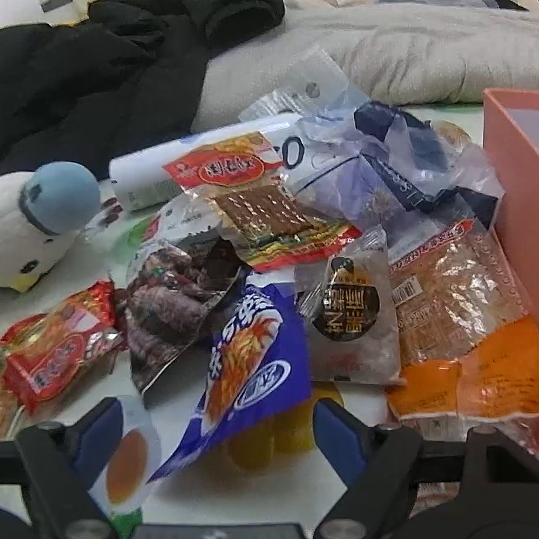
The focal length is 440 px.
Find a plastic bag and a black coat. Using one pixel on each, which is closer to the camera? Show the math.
Plastic bag: at (351, 313), depth: about 23.8 cm
Black coat: at (110, 85), depth: about 53.5 cm
Depths: 23.8 < 53.5
Closer: plastic bag
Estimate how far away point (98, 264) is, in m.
0.408
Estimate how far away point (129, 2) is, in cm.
63.6
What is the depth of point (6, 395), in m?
0.307
